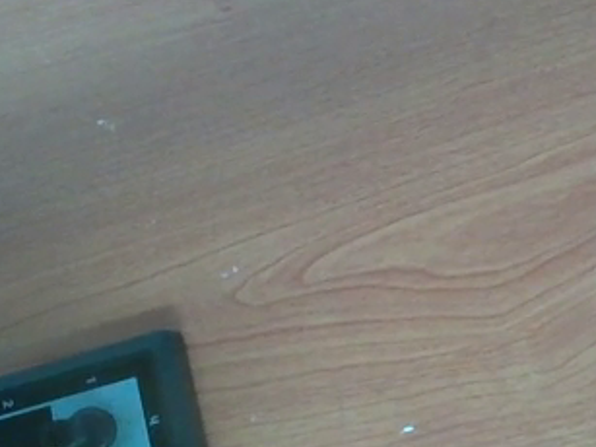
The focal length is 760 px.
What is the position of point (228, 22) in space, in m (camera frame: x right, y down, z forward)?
(-0.028, -0.082, 0.319)

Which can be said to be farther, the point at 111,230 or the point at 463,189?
the point at 111,230

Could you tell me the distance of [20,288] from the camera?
0.31 meters

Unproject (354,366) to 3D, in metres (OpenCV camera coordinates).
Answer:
(0.021, 0.053, 0.280)

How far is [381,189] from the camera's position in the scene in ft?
0.95

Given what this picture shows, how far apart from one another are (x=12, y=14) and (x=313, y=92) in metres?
0.14

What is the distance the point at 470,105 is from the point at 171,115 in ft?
0.39

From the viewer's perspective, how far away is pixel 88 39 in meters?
0.33

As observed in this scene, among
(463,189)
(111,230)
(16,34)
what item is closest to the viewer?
(463,189)

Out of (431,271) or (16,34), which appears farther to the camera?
(16,34)

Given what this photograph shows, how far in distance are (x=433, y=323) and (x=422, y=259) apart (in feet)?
0.08

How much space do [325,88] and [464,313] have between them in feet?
0.34

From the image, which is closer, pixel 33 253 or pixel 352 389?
pixel 352 389

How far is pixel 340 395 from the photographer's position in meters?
0.28

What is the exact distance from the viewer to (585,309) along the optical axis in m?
0.27

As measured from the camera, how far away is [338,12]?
1.017 ft

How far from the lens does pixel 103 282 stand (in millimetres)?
307

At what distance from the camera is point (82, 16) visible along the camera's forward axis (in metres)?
0.33

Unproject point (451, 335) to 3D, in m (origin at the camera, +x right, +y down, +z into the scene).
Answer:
(0.056, 0.041, 0.274)

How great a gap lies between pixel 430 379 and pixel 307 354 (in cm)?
4.6

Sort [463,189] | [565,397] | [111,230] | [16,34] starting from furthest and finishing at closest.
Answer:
[16,34]
[111,230]
[463,189]
[565,397]

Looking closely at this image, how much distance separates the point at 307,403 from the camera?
0.28 meters

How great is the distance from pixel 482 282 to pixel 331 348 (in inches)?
2.41
